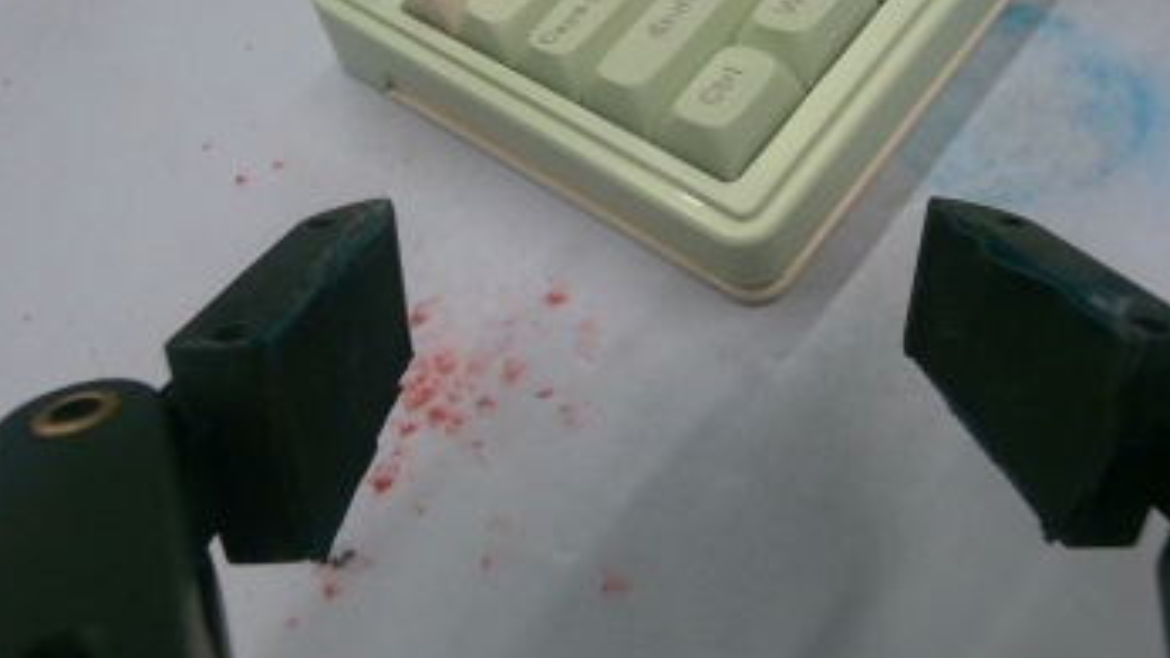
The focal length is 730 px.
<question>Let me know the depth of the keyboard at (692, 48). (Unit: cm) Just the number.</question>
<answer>13</answer>
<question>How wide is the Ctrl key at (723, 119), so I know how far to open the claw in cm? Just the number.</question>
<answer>2</answer>
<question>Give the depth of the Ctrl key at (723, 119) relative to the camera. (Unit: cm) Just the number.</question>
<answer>12</answer>
